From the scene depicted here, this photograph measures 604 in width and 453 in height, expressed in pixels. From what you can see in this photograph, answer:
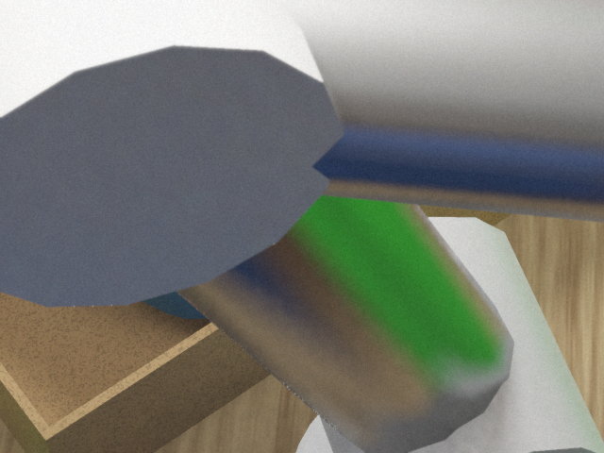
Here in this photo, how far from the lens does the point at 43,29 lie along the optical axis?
1.324 feet

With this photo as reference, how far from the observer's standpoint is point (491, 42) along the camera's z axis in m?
0.444

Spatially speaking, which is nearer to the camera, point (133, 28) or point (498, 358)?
point (133, 28)

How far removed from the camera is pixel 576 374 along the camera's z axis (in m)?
0.873

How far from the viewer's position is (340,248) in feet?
1.755

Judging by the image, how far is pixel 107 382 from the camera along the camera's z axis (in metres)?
0.873

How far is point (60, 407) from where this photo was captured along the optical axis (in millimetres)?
865

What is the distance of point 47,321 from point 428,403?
0.319 meters

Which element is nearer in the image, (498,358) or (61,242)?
(61,242)

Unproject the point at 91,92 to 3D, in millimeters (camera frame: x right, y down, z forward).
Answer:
(-50, -32, 402)

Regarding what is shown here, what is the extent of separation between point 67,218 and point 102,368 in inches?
17.61

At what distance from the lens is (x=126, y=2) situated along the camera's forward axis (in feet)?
1.329

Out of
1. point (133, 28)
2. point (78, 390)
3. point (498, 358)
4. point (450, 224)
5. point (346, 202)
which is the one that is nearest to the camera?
point (133, 28)

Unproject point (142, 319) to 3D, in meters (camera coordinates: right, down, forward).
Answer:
(-0.085, 0.049, 0.894)

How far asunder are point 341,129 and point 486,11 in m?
0.049

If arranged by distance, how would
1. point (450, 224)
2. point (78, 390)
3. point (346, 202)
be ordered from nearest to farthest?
point (346, 202)
point (450, 224)
point (78, 390)

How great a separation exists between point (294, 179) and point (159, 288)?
5.4cm

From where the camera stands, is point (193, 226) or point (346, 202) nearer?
point (193, 226)

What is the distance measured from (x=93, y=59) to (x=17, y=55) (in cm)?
2.1

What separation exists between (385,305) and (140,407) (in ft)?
0.882

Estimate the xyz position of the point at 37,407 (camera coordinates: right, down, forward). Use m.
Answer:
(-0.136, 0.093, 0.866)

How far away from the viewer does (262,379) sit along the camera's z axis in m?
0.875

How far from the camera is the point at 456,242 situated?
2.336 ft
